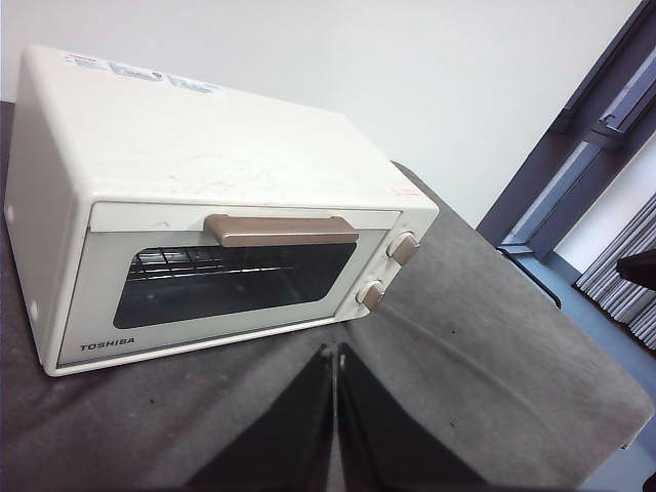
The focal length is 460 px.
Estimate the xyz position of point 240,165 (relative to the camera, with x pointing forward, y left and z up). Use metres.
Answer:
(0.376, 0.077, 0.066)

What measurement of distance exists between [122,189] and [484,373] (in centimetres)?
56.1

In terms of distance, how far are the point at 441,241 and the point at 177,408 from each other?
680 millimetres

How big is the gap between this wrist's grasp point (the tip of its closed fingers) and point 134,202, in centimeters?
21.8

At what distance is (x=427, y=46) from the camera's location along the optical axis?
3.409 feet

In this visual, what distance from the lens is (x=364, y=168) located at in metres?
0.496

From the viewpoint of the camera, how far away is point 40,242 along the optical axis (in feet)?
1.134

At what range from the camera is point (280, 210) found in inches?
14.39

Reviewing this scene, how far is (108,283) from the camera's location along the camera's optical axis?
1.077 ft

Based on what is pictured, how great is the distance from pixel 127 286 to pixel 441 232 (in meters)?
0.775

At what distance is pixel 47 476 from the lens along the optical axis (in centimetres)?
33.1

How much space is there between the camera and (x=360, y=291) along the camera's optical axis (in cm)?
54.5

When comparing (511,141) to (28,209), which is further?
(511,141)

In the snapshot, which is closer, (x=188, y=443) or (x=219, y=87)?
(x=188, y=443)

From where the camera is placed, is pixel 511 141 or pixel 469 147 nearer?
pixel 469 147

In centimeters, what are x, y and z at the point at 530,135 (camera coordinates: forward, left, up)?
(156.0, -64.9, 37.0)

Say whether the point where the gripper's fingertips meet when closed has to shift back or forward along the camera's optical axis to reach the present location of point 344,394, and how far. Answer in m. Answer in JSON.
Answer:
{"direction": "back", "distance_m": 0.029}

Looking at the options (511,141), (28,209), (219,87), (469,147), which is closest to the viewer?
(28,209)

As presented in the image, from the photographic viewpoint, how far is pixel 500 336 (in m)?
0.776

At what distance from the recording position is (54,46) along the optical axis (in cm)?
64.2

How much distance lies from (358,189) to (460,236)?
2.129ft

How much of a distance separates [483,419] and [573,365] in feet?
1.027

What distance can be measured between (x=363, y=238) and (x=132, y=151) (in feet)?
0.761

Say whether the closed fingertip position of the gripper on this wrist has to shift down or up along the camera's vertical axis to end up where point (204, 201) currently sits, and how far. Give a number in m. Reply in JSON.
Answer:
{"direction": "up", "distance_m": 0.061}

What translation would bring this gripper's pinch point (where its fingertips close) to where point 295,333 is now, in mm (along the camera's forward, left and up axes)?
(434, 49, -75)

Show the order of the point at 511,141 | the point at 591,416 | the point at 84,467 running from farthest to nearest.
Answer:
the point at 511,141, the point at 591,416, the point at 84,467

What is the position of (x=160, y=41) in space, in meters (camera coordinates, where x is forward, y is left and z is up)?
(0.710, 0.266, 0.312)
